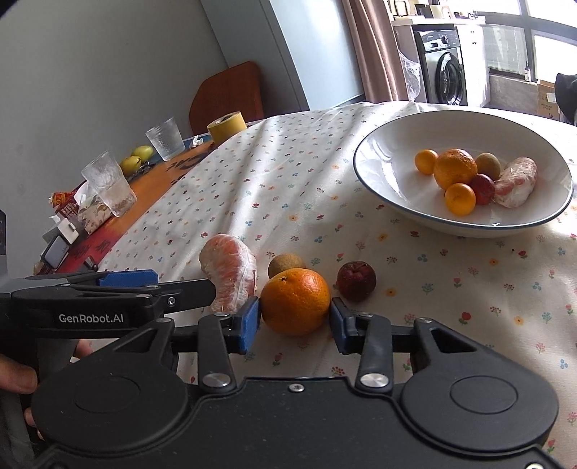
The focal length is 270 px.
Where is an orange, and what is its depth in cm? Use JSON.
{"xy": [295, 298], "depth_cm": 12.7}
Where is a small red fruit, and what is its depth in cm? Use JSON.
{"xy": [355, 277], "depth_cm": 16.2}
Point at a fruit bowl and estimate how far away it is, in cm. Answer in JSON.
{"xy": [383, 163], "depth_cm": 24.3}
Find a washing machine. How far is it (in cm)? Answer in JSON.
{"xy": [437, 48], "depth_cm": 116.0}
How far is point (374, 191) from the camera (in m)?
0.184
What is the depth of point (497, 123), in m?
0.212
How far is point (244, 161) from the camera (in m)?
0.415
